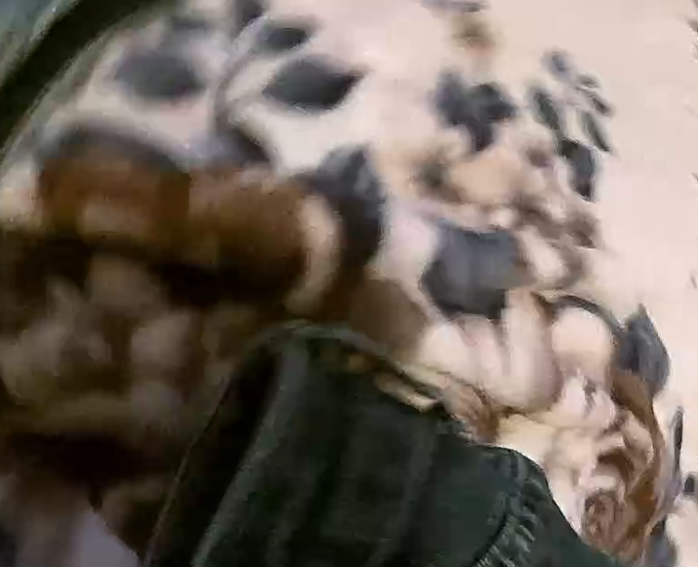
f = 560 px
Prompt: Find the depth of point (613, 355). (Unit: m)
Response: The estimated depth of point (613, 355) from the camera is 0.219 m.

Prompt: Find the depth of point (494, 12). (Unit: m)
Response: The estimated depth of point (494, 12) from the camera is 0.232 m.

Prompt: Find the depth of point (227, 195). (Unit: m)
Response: The estimated depth of point (227, 195) from the camera is 0.132 m.

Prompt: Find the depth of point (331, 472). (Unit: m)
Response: The estimated depth of point (331, 472) from the camera is 0.104 m.

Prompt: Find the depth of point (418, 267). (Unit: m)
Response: The estimated depth of point (418, 267) from the camera is 0.160 m.

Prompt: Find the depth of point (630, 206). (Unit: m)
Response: The estimated depth of point (630, 206) from the camera is 0.259 m.

